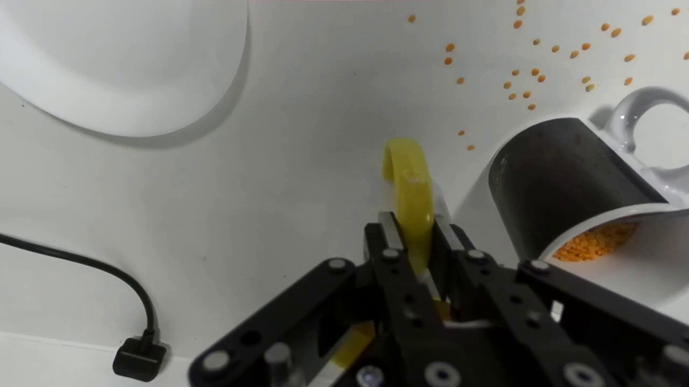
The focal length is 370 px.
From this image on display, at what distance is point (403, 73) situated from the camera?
24.2 centimetres

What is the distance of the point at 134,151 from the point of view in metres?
0.288

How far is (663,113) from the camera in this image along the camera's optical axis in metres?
0.253

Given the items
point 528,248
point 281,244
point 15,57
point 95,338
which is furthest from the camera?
point 95,338

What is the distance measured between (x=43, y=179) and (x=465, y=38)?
1.146ft

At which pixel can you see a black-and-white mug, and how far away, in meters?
[565, 177], 0.211 meters

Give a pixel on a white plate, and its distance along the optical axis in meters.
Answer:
(123, 70), 0.246 meters

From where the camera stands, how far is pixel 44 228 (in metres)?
0.344

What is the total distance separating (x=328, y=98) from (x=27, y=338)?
1.648ft

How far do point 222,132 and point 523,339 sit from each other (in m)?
0.245

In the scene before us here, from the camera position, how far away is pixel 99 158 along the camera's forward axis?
0.963 ft

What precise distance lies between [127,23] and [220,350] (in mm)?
229

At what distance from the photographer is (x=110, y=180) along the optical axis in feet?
1.004

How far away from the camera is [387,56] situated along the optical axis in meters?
0.236

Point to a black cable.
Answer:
(96, 263)

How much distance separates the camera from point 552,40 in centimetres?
22.7

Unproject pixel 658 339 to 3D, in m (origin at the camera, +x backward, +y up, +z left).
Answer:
(-0.089, -0.035, -0.074)

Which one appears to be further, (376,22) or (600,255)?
(600,255)

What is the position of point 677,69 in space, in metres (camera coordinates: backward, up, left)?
(-0.235, 0.078, -0.209)

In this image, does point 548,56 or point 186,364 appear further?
point 186,364
